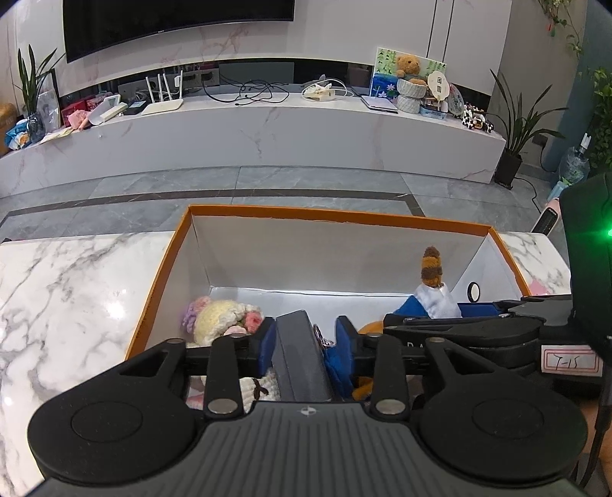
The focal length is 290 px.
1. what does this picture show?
a black gripper reaches over an open white box with an orange rim that has stuffed toys and a grey case in it, on a marble-look table in a living room.
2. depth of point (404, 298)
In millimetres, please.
316 mm
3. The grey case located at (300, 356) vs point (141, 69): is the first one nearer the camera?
yep
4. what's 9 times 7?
63
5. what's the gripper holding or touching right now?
looks like a dark grey case
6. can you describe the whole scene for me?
an open box with an orange rim sits on a white marble-patterned table, with soft toys and a grey object inside and a black gripper in front. behind it there's a grey tiled floor and a long marble-look ledge with a router, cables, a teddy bear and other odds and ends. a tv screen is on the wall above, and there are green plants on both sides.
